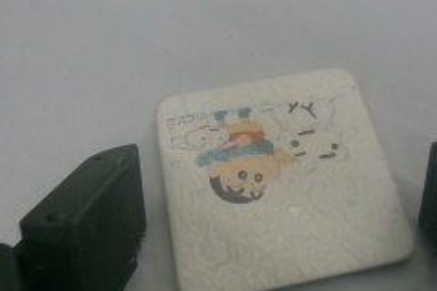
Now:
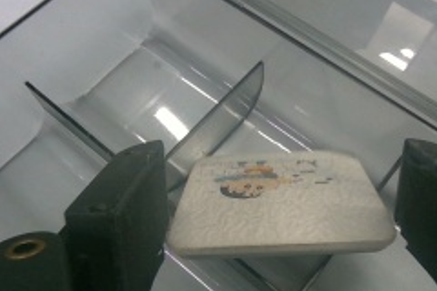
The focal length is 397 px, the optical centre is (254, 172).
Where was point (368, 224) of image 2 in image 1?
moved
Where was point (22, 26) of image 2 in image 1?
out of view
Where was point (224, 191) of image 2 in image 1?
moved
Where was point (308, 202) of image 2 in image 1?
moved
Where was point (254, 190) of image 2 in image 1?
moved
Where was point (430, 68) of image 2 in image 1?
out of view
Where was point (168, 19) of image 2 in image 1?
out of view
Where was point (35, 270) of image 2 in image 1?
on the gripper
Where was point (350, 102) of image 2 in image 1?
out of view
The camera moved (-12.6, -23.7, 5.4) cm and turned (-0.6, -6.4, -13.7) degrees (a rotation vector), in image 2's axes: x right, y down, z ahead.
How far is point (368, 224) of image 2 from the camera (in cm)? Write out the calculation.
Match in image 1: it moved, so can't triangulate
Depth ≈ 9.3 cm
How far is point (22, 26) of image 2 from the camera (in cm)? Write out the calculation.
Match in image 1: out of view, so can't triangulate
Depth ≈ 18.3 cm
